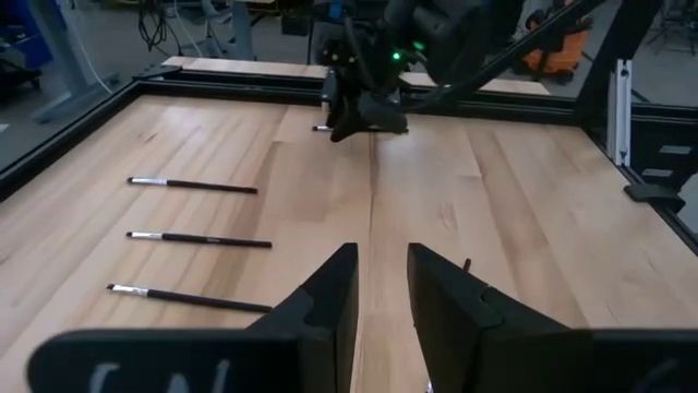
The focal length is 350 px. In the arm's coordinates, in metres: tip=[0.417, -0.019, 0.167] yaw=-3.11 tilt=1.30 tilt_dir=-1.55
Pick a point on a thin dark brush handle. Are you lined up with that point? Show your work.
Thin dark brush handle: pixel (180, 298)
Going straight down, the gripper lands: below the picture
Error right in the picture ≈ -0.142 m
Error up in the picture ≈ 0.107 m
Picture right, in the arm's axes = (cos(yaw), sin(yaw)) = (cos(-3.11), sin(-3.11)) = (-1.000, -0.032)
Picture up, in the arm's axes = (-sin(yaw), cos(yaw)) = (0.032, -1.000)
Move = error right · picture right + error up · picture up = -0.142 · (-1.000, -0.032) + 0.107 · (0.032, -1.000) = (0.145, -0.102) m
Target = tip + move = (0.417, -0.019) + (0.145, -0.102) = (0.562, -0.121) m
Distance to move = √(0.145² + (-0.102)²) = 0.177 m
Lined up (within 0.02 m)? 0.177 ≥ 0.02, so no
